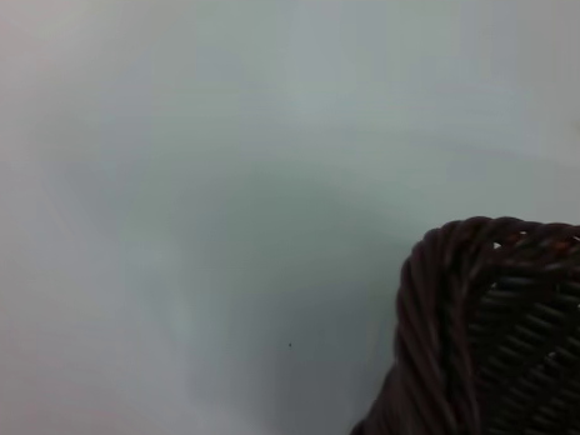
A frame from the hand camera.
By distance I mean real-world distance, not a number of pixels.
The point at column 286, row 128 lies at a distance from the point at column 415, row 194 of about 7.2 centimeters.
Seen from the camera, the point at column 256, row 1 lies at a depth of 41.6 centimeters.
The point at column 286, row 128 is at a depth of 37.5 centimeters.
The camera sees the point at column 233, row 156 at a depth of 35.4 centimeters.
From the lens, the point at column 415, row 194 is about 38.2 centimeters away.
